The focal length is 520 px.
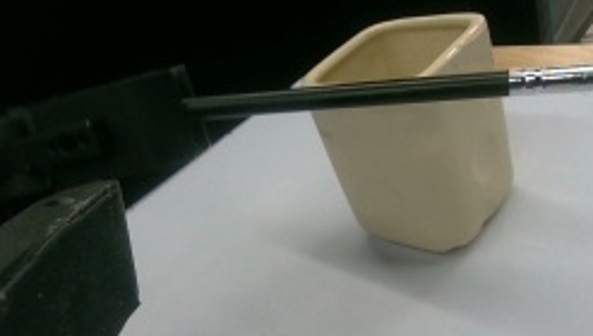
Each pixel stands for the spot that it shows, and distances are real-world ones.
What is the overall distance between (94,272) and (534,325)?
0.686 ft

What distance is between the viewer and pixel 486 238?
0.930 feet

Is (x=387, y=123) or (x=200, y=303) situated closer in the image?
(x=387, y=123)

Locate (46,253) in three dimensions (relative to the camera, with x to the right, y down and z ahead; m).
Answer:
(-0.032, 0.011, 0.070)

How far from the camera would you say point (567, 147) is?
323 mm

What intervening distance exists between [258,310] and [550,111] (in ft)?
0.815

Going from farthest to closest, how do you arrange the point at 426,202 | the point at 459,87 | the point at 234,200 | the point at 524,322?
the point at 234,200 → the point at 426,202 → the point at 524,322 → the point at 459,87

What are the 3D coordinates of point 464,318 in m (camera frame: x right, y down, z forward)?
(0.082, 0.074, 0.245)

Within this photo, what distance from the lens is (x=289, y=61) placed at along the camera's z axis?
122.7 centimetres

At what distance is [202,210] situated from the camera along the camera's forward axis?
0.438 m

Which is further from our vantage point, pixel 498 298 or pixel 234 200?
pixel 234 200

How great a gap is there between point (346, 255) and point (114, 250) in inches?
9.61

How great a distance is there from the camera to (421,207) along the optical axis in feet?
0.871

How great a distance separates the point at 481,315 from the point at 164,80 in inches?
7.35

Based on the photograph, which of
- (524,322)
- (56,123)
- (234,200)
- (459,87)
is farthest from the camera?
(234,200)

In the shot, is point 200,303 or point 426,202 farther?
point 200,303

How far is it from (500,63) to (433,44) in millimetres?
235

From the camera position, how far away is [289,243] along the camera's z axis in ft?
1.158

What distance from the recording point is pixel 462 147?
9.87 inches

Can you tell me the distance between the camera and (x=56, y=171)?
0.143m

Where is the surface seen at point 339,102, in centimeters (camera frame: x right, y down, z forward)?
(1.1, -1.6, 12.9)

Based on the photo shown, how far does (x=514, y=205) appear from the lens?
29.8 centimetres

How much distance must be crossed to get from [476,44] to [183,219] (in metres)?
0.279
